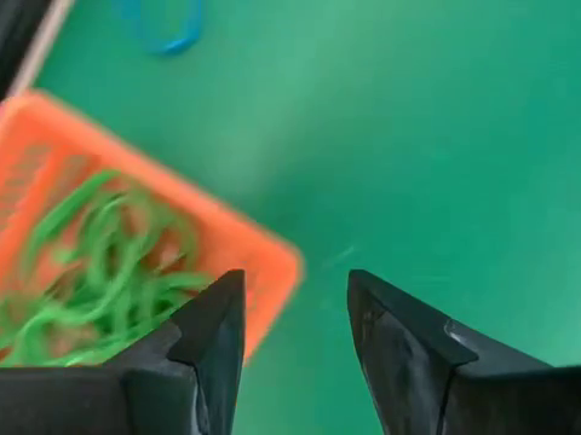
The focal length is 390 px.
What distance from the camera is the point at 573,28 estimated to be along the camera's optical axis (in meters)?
0.185

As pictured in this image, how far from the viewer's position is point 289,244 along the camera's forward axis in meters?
0.187

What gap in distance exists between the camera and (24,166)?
0.139 m

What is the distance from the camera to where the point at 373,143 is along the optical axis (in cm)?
18.5

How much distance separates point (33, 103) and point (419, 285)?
0.576ft

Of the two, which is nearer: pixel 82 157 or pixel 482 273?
pixel 82 157

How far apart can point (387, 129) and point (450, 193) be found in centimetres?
4.2

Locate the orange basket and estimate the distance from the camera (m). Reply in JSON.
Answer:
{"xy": [13, 230], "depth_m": 0.154}

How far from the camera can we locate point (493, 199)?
18.9 centimetres

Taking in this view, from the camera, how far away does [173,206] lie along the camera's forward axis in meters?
0.172

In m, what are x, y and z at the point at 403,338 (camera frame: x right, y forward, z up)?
(0.021, 0.074, -0.023)

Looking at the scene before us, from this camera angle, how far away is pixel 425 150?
186 millimetres

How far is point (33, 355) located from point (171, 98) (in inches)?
5.14

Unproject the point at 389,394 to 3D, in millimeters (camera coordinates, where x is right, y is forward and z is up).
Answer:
(20, 81, -36)

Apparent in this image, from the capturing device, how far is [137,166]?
126 mm

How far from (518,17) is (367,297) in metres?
0.166

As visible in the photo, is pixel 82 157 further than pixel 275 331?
No
